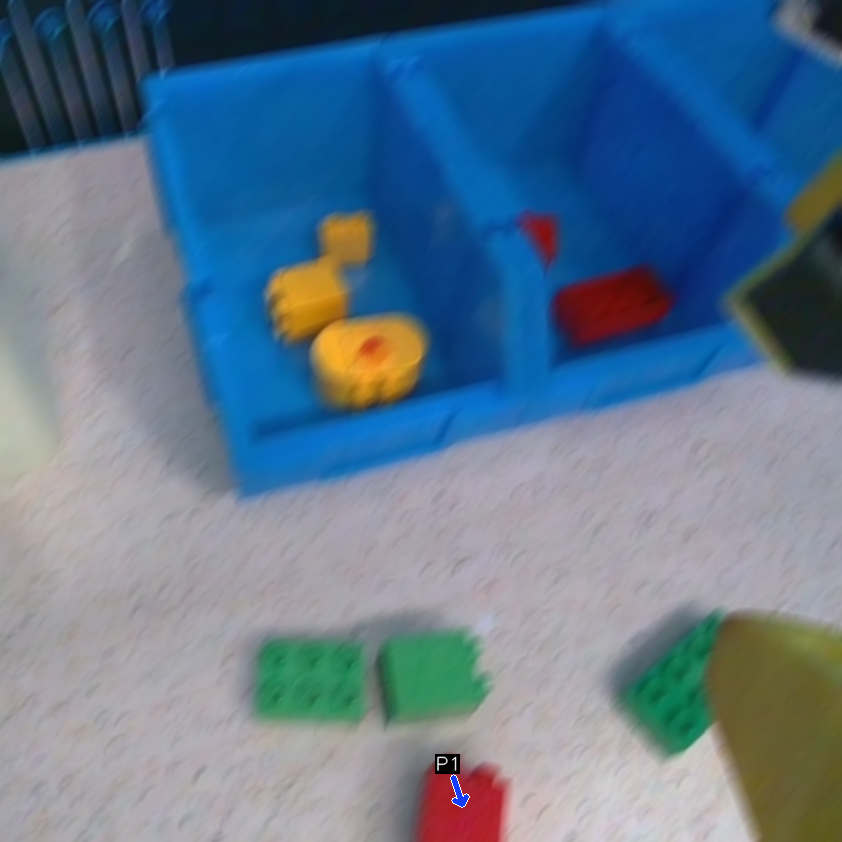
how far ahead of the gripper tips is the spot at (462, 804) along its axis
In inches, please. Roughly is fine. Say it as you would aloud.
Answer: five inches
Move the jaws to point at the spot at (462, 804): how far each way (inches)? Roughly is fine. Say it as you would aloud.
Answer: right two inches / down eight inches
